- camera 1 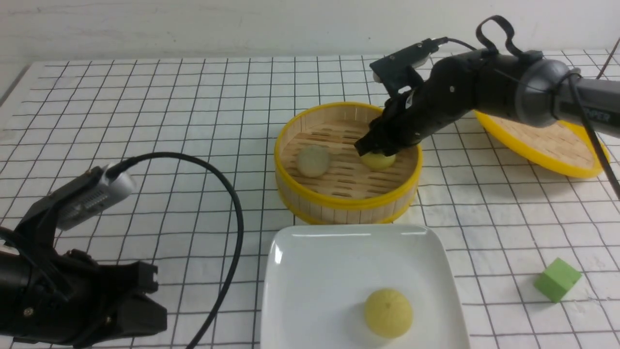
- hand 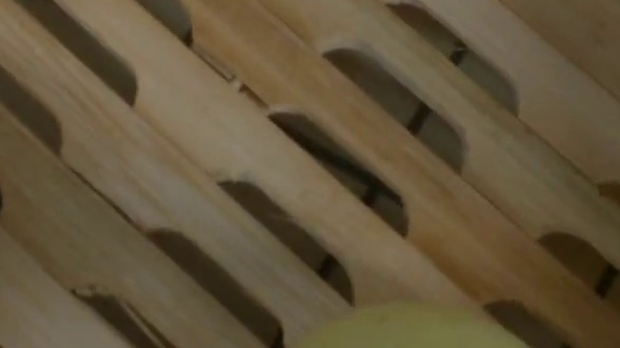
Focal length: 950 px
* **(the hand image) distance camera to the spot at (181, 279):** 17 cm
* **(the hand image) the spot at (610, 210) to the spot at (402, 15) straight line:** 5 cm
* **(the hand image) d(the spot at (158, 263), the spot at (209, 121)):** 3 cm
